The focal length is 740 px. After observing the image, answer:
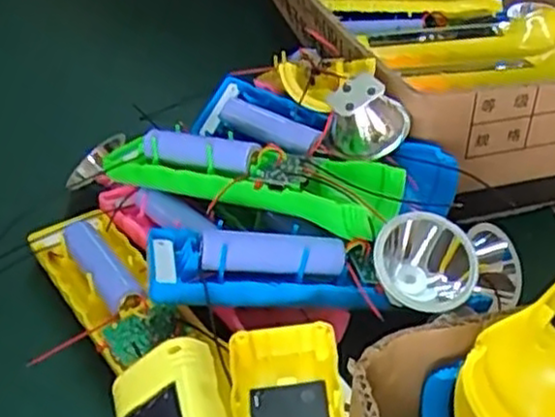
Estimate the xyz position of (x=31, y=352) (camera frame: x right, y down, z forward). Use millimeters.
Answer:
(-114, 67, 345)

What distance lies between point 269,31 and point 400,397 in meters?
0.456

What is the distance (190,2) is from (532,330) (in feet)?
1.757

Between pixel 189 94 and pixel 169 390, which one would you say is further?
pixel 189 94

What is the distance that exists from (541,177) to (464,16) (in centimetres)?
18.6

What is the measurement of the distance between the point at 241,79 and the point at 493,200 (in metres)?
0.163

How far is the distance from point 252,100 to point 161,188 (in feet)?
0.253

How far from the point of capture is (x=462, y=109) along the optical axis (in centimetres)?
36.8

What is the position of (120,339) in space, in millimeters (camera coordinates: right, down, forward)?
(-68, 57, 321)

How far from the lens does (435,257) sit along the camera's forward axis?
1.069 ft

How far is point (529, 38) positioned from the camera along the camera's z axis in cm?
47.9

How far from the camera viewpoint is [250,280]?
315 millimetres

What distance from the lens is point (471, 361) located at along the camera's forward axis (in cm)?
23.7

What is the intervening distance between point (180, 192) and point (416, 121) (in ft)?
0.410

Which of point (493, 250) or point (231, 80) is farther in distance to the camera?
point (231, 80)

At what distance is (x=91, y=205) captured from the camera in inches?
16.29

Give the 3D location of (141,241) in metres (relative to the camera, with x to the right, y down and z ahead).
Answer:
(-0.070, 0.017, 0.383)

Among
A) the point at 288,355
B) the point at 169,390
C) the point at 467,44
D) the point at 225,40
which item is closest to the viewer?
the point at 169,390

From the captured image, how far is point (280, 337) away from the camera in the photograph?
0.303 m

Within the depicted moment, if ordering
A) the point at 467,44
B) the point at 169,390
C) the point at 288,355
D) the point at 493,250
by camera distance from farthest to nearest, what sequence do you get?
the point at 467,44 → the point at 493,250 → the point at 288,355 → the point at 169,390

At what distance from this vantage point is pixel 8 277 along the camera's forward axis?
373 mm

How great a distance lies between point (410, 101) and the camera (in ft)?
1.205

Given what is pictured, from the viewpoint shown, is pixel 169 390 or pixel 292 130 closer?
pixel 169 390
